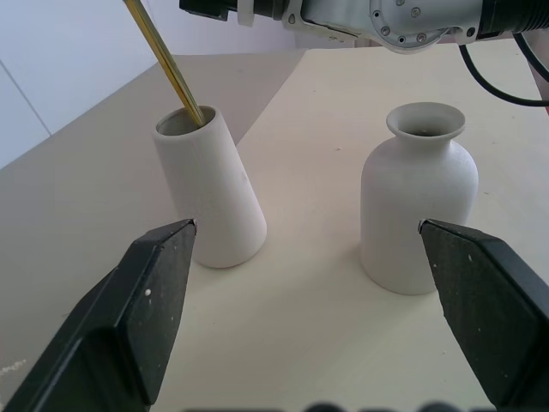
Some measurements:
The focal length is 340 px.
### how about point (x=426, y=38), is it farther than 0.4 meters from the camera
No

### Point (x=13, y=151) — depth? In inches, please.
23.2 inches

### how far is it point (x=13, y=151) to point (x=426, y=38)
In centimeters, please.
67.0 centimeters

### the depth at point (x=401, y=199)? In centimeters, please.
21.6 centimeters

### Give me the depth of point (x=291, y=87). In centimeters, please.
61.8 centimeters

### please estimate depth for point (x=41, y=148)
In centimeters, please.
61.1 centimeters

